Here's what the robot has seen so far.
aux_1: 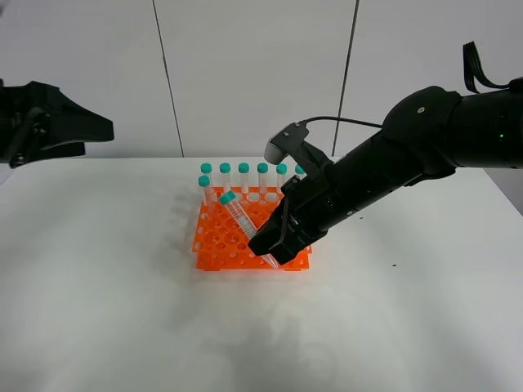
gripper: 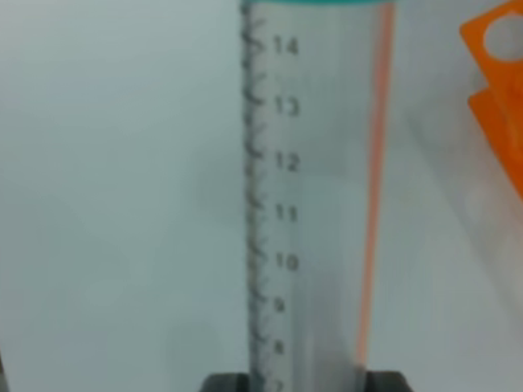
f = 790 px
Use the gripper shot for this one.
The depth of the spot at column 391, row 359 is 26.9cm.
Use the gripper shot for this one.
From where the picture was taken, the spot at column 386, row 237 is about 27.9cm away.
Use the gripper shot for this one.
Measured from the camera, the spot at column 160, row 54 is 33.0cm away.
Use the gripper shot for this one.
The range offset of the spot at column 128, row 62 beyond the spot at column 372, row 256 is 5.6cm.
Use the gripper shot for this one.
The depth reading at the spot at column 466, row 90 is 28.5cm.
